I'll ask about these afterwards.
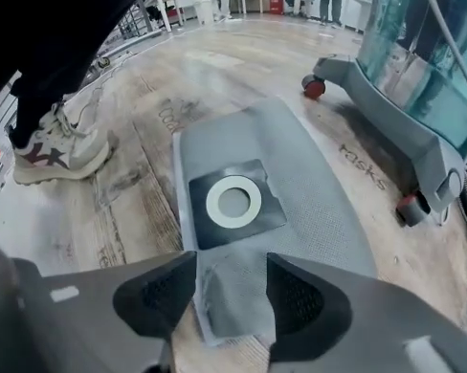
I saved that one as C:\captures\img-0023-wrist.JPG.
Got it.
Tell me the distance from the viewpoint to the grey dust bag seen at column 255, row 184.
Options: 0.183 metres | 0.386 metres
0.183 metres
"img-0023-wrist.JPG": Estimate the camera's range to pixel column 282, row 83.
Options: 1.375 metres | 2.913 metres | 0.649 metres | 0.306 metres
0.306 metres
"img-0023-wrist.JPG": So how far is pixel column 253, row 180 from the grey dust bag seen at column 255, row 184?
0.007 metres
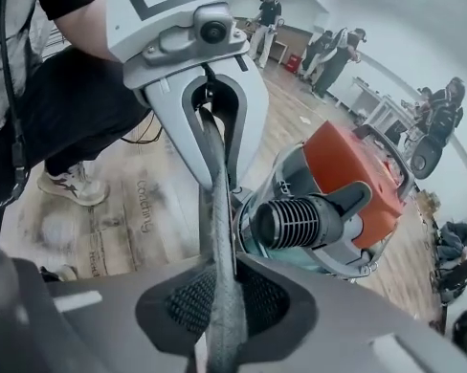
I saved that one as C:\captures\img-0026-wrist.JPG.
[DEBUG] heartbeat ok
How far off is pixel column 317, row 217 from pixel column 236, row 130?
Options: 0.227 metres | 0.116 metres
0.116 metres
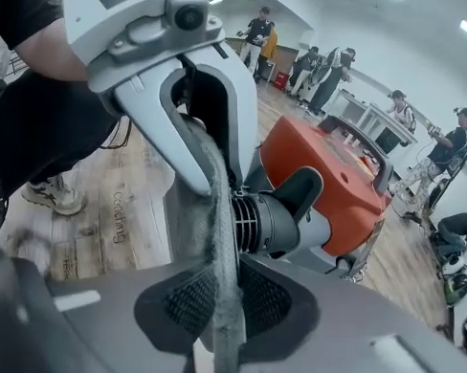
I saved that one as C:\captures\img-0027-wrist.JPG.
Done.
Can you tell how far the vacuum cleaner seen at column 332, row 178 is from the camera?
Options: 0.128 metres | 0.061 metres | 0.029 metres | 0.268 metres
0.128 metres
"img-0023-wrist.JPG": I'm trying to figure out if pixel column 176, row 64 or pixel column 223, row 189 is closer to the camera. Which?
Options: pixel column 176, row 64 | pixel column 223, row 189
pixel column 223, row 189
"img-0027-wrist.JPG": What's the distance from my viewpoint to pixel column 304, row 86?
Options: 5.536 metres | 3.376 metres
3.376 metres
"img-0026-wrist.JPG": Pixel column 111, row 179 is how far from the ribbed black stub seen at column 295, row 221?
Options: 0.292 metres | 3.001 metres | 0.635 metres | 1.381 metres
0.635 metres
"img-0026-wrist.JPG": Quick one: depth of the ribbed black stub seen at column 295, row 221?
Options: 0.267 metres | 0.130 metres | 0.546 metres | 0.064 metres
0.130 metres
